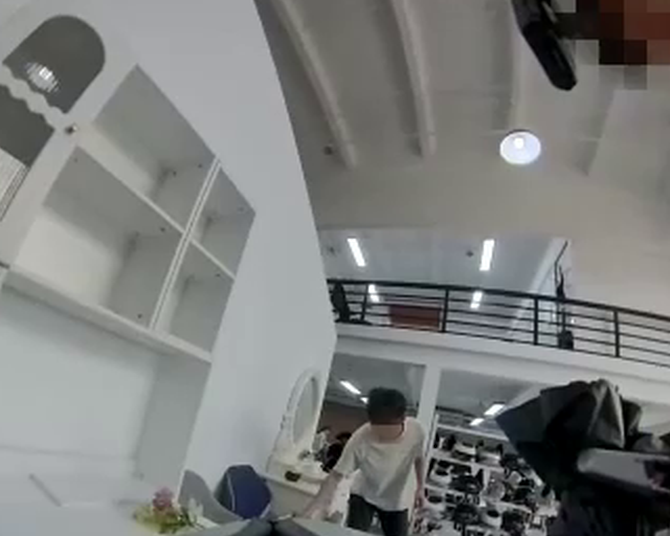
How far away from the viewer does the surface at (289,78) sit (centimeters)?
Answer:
517.4
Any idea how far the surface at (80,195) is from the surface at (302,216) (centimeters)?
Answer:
163.7
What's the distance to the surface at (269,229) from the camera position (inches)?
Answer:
73.5
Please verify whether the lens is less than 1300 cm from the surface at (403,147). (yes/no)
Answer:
Yes.
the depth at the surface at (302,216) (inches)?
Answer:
91.4
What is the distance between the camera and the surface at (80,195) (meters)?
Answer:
0.761
